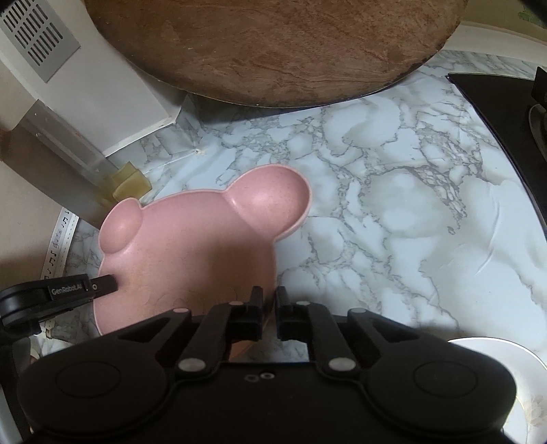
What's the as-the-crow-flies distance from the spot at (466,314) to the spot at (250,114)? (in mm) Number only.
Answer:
317
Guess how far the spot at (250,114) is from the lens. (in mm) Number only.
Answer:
305
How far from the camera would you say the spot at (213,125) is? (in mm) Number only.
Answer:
321
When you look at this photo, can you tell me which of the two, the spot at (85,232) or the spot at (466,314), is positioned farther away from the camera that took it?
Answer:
spot at (85,232)
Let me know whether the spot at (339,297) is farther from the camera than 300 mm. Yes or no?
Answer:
No
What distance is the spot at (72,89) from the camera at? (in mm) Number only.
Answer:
199
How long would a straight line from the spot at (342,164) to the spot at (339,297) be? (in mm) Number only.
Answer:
121
